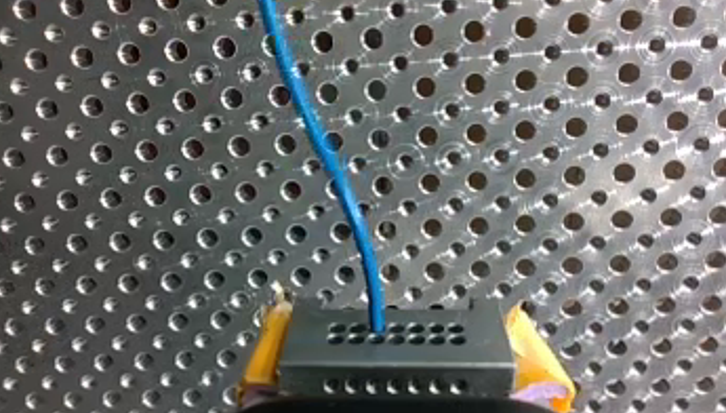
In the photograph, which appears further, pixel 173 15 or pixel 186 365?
pixel 186 365

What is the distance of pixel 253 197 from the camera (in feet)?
0.936

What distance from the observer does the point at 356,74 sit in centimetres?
26.1

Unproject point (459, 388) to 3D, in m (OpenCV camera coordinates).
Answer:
(0.017, 0.032, 0.110)

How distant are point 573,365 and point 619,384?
2.7cm

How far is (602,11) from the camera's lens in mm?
246

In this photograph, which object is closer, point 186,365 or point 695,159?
point 695,159

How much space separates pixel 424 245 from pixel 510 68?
0.269 feet

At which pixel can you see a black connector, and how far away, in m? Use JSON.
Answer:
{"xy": [396, 348], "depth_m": 0.113}

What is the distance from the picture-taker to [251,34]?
0.261m

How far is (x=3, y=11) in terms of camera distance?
269 mm

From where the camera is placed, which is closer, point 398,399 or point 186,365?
point 398,399

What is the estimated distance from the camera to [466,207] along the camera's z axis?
0.889 ft

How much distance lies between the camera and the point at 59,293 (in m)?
0.300

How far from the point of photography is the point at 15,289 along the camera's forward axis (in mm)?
301

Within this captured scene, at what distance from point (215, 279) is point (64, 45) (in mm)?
116

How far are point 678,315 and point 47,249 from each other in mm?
285

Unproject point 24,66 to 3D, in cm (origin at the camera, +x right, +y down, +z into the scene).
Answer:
(-14.1, -5.8, 27.4)
